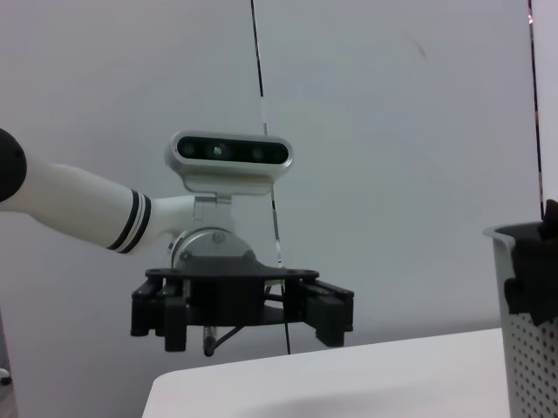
Estimate the real-world distance between the spot at (461, 271) and the spot at (496, 205). Measure in centimetres. The spot at (461, 271) and the spot at (496, 205) are 11.3cm apart.
How far away from the viewer does the spot at (513, 397) sit in centimetres? The camera is separated from the spot at (513, 397) by 44.4cm.
Estimate how far from the lens the spot at (461, 271) is. Measure in centimetres. Measured from the camera, the spot at (461, 271) is 81.1cm away.
The spot at (496, 205) — depth in centimetres? The image puts the spot at (496, 205) at a depth of 80.0cm.
Distance, the spot at (513, 397) to the spot at (90, 326) in centimetres? Taking depth into account, the spot at (513, 397) and the spot at (90, 326) are 57.5cm apart.
Depth-wise, the spot at (526, 252) or the spot at (90, 326): which comes first? Of the spot at (90, 326) and the spot at (526, 252), the one nearer the lens is the spot at (526, 252).
